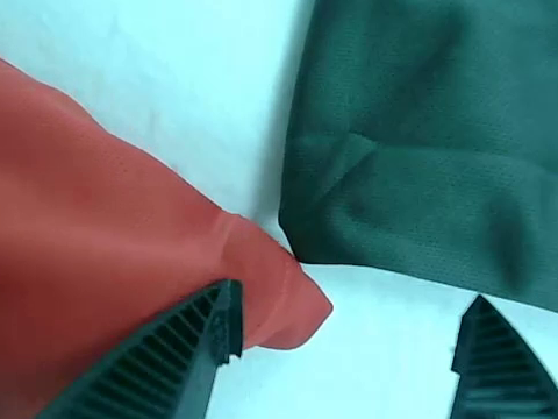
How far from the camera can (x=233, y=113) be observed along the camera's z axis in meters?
0.167

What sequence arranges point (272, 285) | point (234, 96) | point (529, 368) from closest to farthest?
point (529, 368) < point (272, 285) < point (234, 96)

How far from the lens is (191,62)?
0.165m

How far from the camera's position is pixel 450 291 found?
17.8 centimetres

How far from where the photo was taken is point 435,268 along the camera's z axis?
14.3 cm

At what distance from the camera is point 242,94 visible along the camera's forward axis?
6.56 inches

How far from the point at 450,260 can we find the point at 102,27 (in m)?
0.124

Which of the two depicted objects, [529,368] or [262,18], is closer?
[529,368]

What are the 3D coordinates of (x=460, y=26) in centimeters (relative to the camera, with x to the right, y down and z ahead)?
(5.1, -5.1, 15.0)

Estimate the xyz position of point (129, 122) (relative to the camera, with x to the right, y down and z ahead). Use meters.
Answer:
(-0.047, -0.027, 0.166)

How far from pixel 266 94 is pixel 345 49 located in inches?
1.13

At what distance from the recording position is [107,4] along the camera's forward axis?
6.34 inches

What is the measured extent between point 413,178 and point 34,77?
0.387 ft

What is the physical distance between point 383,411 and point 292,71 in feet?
0.390

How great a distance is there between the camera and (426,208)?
142 millimetres

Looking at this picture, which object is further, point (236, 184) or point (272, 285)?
point (236, 184)

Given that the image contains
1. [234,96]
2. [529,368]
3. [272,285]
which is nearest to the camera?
[529,368]

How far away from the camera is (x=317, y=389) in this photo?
180 millimetres

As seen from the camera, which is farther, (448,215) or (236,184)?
(236,184)

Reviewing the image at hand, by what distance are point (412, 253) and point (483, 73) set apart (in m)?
0.054

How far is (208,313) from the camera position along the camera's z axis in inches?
4.69

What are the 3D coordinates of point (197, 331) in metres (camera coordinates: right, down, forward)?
(-0.018, 0.026, 0.111)

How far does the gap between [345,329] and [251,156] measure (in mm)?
67
